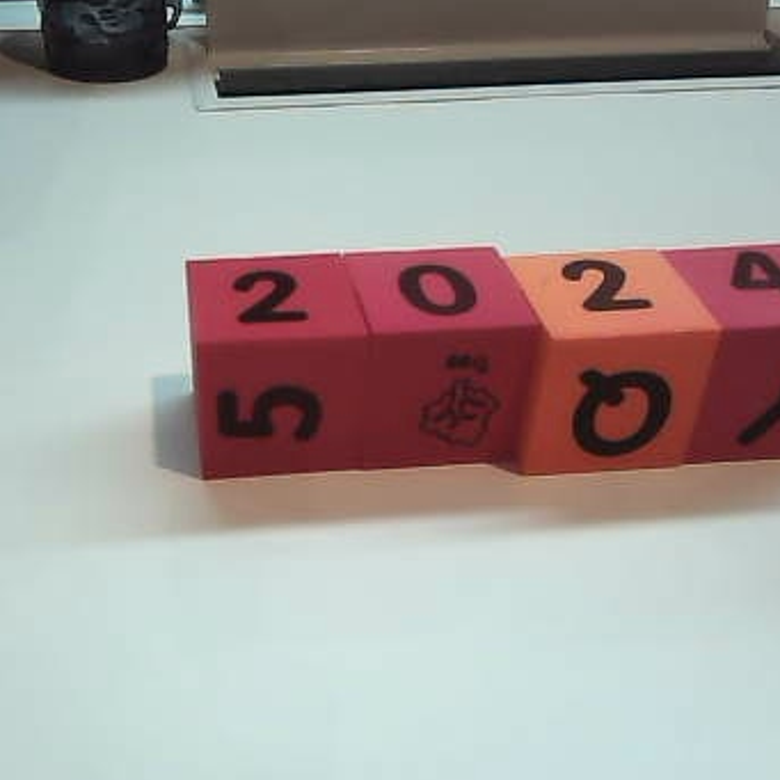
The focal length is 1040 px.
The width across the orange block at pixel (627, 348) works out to 52 millimeters.
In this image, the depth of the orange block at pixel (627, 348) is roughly 300 millimeters.
